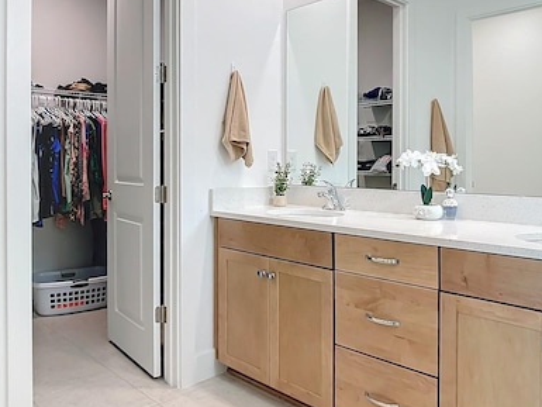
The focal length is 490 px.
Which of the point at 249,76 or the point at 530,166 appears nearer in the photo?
the point at 530,166

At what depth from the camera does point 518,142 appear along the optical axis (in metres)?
2.07

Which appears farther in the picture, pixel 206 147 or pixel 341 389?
pixel 206 147

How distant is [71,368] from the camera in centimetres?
276

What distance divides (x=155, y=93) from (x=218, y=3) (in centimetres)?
61

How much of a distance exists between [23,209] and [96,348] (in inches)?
56.4

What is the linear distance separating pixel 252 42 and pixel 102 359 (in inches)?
79.9

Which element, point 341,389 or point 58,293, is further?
point 58,293

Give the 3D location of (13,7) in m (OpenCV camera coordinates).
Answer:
(-1.01, -0.77, 1.80)

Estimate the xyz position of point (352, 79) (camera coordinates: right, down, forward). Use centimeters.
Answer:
(45, -69, 265)

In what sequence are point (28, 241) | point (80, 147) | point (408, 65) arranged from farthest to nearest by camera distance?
point (80, 147) > point (408, 65) > point (28, 241)

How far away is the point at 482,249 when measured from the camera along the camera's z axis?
1.59 meters

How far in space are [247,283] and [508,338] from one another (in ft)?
4.02

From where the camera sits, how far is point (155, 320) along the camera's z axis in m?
2.58

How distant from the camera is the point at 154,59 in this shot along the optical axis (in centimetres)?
246

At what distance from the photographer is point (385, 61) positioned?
97.9 inches

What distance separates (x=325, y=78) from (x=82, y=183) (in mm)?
2009

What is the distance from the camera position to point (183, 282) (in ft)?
8.28

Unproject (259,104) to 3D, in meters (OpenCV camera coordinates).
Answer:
(-0.07, -0.58, 2.79)

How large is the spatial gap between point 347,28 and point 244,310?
1593 millimetres

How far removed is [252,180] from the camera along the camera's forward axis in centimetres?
279

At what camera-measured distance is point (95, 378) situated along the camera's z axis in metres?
2.65

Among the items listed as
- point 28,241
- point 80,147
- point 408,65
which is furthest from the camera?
point 80,147
